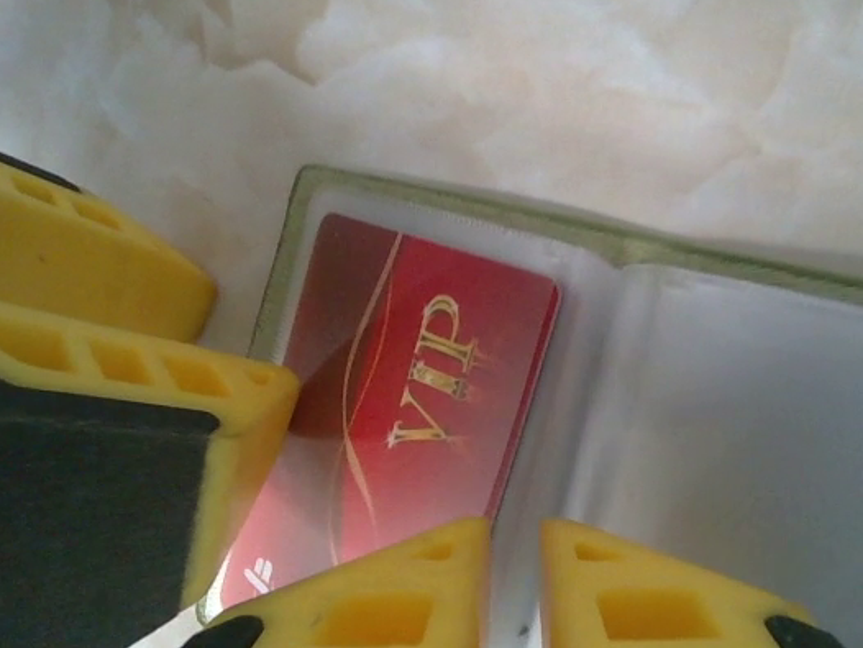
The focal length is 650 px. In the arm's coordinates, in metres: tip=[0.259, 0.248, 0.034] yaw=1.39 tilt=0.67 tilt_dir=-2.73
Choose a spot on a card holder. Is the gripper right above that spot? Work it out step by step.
Card holder: pixel (808, 450)
Spot straight below the gripper: (557, 524)
Gap right in the image ≈ 0.039 m
Gap up in the image ≈ 0.013 m
Image right, in the arm's axes = (cos(yaw), sin(yaw)) = (cos(1.39), sin(1.39)) = (0.180, 0.984)
Image up, in the arm's axes = (-sin(yaw), cos(yaw)) = (-0.984, 0.180)
Move = gap right × image right + gap up × image up = 0.039 × (0.180, 0.984) + 0.013 × (-0.984, 0.180) = (-0.006, 0.041) m
New position = tip + move = (0.259, 0.248) + (-0.006, 0.041) = (0.253, 0.289) m
Length of the move = √((-0.006)² + 0.041²) = 0.041 m
Lined up (within 0.02 m)? 0.041 ≥ 0.02, so no
